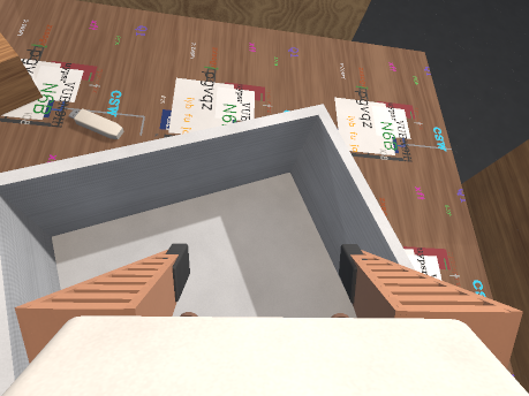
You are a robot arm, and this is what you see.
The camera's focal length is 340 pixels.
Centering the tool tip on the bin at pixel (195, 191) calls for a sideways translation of 0.05 m left.
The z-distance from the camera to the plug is 0.27 m.
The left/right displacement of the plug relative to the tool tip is 0.14 m left.
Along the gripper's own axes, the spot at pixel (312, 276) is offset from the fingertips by 0.04 m right, 0.07 m down and 0.10 m forward.
